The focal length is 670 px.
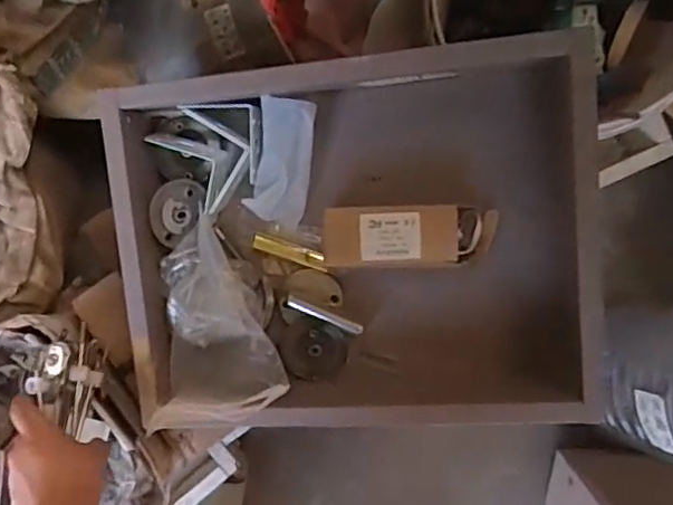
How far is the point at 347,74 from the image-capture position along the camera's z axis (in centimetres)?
53.9

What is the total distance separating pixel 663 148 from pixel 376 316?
429 mm

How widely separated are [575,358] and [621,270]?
0.733 m

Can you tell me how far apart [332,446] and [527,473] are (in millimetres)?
315

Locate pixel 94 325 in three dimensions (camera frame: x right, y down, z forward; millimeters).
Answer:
(-245, 74, 659)

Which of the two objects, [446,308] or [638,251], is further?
[638,251]

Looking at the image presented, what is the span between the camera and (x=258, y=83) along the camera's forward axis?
55.3cm

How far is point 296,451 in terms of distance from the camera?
1.070 meters

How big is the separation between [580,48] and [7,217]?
0.554 metres

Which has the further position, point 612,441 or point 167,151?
point 612,441

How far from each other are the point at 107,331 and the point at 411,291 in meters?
0.306

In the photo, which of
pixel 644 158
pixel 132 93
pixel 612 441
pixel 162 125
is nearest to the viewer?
pixel 132 93

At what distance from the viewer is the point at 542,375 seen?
0.542 meters

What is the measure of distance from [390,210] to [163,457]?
1.162 feet

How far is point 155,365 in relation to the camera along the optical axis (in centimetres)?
57.8

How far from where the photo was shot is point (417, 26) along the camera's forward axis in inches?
24.87

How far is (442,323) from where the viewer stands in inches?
23.80

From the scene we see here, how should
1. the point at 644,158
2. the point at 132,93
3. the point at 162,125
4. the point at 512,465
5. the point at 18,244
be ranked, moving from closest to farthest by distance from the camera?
1. the point at 132,93
2. the point at 162,125
3. the point at 18,244
4. the point at 644,158
5. the point at 512,465

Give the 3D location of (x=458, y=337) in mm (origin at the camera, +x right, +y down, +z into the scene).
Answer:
(107, 75, 597)

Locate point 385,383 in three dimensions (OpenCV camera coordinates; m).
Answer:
(0.045, 0.122, 0.623)

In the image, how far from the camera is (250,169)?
58.3cm

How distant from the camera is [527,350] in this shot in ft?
1.819

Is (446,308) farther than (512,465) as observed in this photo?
No
